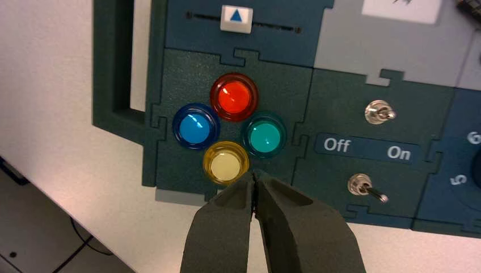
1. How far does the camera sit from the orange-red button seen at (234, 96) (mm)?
154mm or so.
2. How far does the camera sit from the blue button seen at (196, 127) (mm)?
158mm or so.
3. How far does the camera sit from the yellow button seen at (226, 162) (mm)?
164mm or so.
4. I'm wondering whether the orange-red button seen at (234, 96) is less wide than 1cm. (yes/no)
No.
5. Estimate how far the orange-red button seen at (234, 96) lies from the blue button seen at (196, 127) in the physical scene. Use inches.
Straight line: 1.2in.
